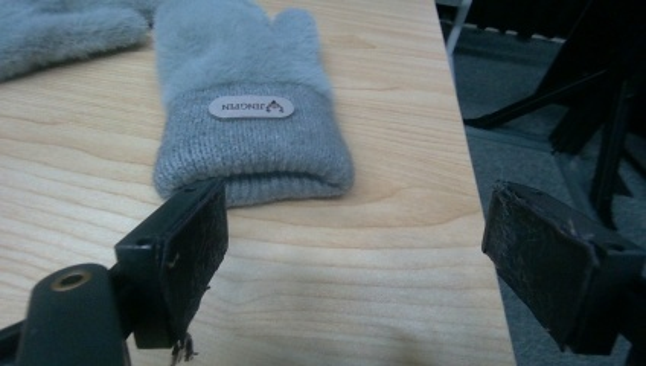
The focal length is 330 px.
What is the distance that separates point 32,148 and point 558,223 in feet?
0.717

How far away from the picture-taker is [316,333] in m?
0.116

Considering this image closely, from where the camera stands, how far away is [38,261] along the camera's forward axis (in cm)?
12.5

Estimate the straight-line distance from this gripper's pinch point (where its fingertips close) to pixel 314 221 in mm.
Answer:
40

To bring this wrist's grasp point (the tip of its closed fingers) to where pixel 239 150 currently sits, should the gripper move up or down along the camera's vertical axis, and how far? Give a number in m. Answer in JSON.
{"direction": "up", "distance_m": 0.019}

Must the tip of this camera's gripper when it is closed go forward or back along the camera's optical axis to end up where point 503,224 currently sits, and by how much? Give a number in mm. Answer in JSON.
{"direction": "back", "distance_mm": 26}

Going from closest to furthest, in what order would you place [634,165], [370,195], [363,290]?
[363,290], [370,195], [634,165]

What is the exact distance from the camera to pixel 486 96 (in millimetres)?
1467

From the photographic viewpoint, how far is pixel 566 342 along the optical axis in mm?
67

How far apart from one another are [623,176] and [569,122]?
264 mm

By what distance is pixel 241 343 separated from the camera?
11.2 centimetres

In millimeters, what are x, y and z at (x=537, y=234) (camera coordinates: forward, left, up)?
(74, -48, -12)

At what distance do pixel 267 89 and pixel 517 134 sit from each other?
139.8cm

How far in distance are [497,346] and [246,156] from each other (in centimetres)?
11.6

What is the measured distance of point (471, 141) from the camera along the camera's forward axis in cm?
124.8

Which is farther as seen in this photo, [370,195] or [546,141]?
[546,141]

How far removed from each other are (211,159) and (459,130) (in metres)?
0.153

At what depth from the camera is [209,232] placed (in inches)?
3.31

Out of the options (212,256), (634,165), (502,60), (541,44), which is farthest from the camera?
(541,44)

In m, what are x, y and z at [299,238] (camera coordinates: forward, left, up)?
(0.142, 0.010, -0.024)

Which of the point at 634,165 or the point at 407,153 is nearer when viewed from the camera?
the point at 407,153

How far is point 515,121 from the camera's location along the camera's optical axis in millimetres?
1363

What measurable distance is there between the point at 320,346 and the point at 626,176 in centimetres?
150.9

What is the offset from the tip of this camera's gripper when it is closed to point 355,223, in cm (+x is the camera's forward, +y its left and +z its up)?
(3.8, -0.6, -1.2)

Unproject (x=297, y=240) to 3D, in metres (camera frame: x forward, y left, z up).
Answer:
(0.142, 0.010, -0.025)

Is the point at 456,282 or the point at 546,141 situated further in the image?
the point at 546,141

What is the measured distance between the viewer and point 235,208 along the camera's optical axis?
0.489ft
